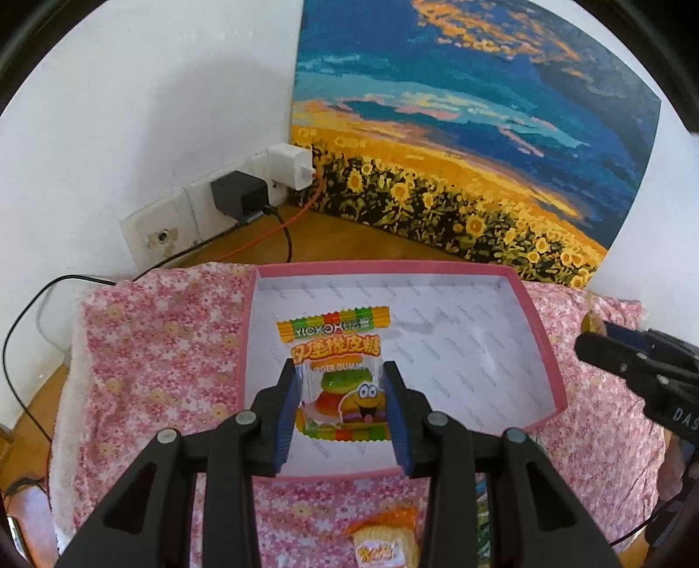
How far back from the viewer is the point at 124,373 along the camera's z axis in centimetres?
17.2

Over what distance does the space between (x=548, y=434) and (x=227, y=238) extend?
0.45 metres

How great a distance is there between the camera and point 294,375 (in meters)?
0.10

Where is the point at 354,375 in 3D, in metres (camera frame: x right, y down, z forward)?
(0.006, 0.033, 0.109)

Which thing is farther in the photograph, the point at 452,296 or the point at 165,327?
the point at 452,296

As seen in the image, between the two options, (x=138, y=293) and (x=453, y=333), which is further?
(x=453, y=333)

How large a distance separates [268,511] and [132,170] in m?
0.33

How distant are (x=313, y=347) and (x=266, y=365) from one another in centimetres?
10.9

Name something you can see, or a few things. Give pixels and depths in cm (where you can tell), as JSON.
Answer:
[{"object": "orange packet", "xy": [385, 542]}, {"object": "pink-rimmed box", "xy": [542, 337], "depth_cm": 21.6}, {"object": "burger gummy packet", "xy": [339, 372], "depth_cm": 11.1}, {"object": "sunflower painting", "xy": [481, 144], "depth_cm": 24.5}]

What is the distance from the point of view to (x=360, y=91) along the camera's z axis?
0.834ft

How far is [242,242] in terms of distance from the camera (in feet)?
1.09

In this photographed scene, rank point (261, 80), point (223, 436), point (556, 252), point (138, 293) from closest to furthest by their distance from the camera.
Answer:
point (223, 436) → point (138, 293) → point (261, 80) → point (556, 252)

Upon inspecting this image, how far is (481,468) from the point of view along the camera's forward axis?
63mm

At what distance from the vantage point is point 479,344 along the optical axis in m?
0.24

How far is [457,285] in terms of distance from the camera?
277 mm

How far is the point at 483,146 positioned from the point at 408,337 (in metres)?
0.24

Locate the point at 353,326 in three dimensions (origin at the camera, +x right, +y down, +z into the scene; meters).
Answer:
(0.006, 0.012, 0.116)

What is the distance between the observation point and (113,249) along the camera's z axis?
0.695 feet
